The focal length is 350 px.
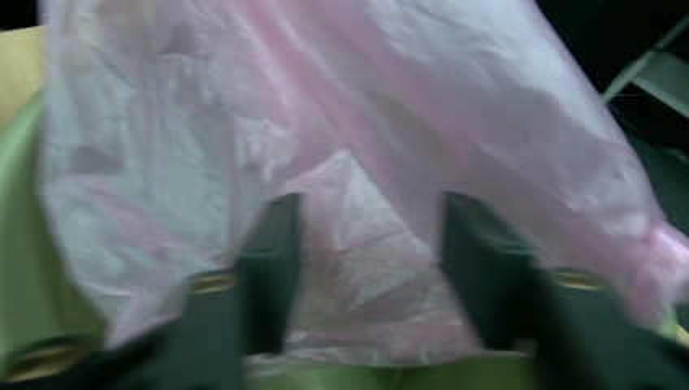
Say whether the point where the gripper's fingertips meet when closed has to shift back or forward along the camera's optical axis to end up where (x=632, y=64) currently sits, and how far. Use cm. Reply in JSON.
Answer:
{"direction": "forward", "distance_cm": 133.0}

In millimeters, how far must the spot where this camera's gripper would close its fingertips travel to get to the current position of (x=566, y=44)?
1606

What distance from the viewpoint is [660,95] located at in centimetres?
143.5

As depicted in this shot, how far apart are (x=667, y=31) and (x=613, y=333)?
6.105ft

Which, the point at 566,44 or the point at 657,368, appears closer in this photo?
the point at 657,368

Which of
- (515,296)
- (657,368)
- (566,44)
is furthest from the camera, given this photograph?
(566,44)

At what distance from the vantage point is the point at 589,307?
0.196ft

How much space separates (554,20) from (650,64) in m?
0.44

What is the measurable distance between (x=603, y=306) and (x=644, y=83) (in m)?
1.89

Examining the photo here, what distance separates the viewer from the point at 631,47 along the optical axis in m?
1.47

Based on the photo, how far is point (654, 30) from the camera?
4.547 feet

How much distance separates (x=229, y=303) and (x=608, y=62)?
2031 millimetres

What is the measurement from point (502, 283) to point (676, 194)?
2.00m

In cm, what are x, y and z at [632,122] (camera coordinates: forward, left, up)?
(169.5, -139.9, 34.9)

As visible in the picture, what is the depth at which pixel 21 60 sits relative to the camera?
0.37 m

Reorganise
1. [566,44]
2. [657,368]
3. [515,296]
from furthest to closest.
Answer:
[566,44] → [515,296] → [657,368]

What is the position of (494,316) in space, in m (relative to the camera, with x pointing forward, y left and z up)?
(0.076, -0.032, -0.026)

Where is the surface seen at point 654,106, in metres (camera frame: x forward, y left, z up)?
(1.609, -1.423, 0.405)

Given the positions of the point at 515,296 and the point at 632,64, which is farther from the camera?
the point at 632,64

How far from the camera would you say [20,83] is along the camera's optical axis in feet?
1.17

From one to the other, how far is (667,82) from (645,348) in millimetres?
1910

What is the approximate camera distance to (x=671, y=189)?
1514 mm

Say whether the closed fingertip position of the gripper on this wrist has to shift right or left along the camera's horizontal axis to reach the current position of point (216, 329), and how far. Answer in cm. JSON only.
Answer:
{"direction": "left", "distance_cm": 2.9}

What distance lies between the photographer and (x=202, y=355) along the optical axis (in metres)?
0.05

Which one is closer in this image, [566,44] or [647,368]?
[647,368]

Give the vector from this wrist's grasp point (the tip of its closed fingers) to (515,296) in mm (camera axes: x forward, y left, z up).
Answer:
(-38, -27, -15)

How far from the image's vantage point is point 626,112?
1.69 meters
